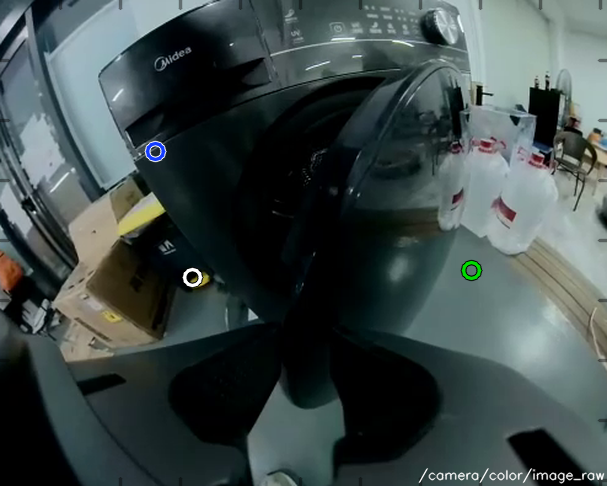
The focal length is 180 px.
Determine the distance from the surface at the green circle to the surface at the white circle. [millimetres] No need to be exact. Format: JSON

{"estimate_mm": 1391}

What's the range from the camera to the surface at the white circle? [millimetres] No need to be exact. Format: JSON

{"estimate_mm": 984}

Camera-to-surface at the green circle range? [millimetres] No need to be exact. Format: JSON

{"estimate_mm": 607}

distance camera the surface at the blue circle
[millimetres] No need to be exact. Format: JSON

{"estimate_mm": 179}

